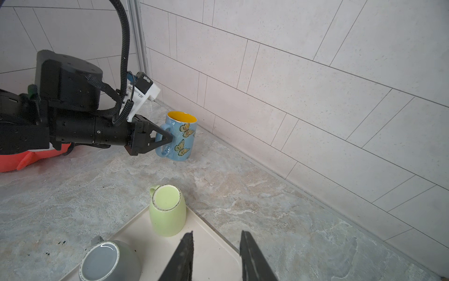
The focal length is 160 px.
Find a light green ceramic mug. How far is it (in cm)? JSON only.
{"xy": [167, 206], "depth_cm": 31.2}
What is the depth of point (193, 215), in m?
0.408
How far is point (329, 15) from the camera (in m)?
0.319
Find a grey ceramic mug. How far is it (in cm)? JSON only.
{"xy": [110, 262], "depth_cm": 24.1}
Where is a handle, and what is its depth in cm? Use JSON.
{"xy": [166, 127], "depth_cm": 39.0}
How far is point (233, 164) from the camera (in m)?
0.555
